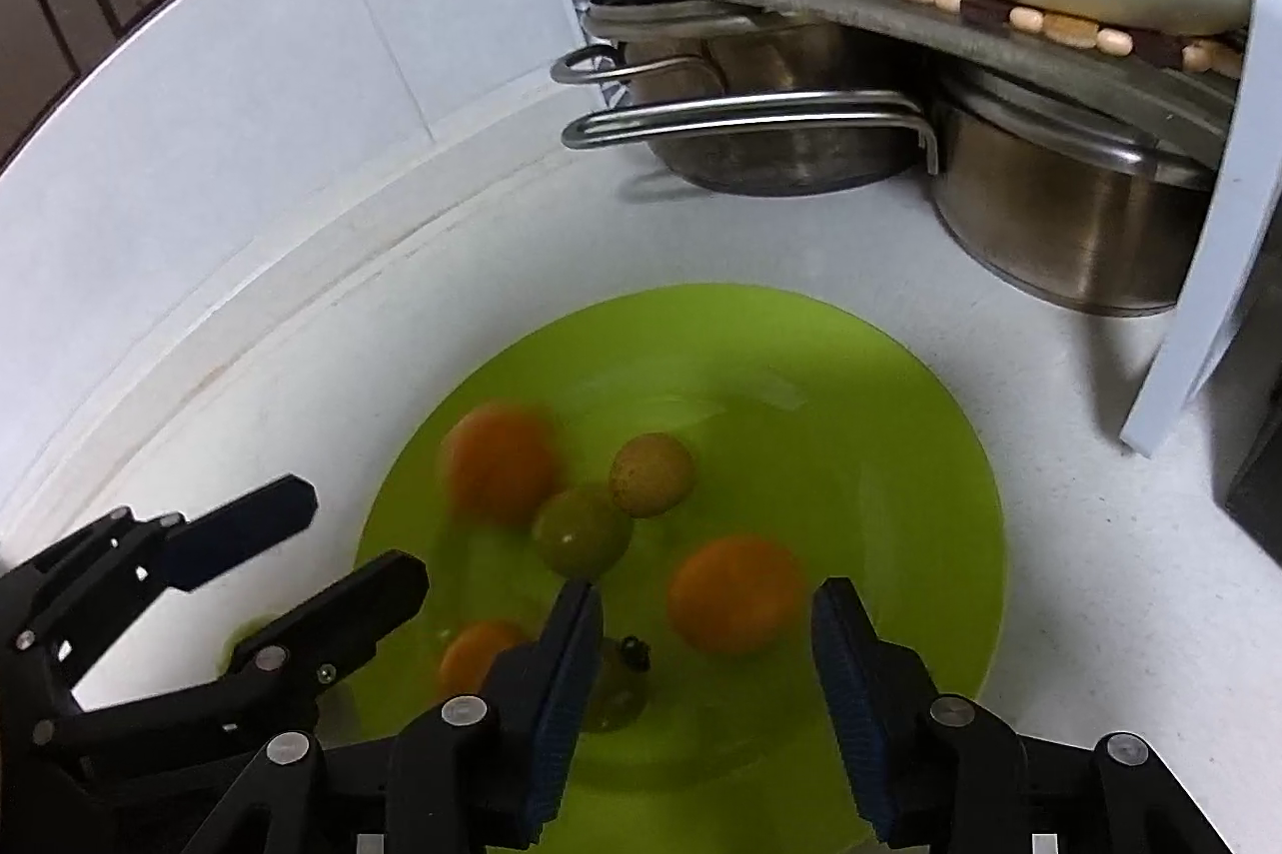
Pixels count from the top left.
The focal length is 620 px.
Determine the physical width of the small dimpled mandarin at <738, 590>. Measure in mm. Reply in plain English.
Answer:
To fit around the small dimpled mandarin at <738, 590>, the fingers should spread 38 millimeters.
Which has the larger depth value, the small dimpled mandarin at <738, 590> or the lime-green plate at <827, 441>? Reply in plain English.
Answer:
Ranking the small dimpled mandarin at <738, 590> and the lime-green plate at <827, 441> by depth, the farther comes out as the lime-green plate.
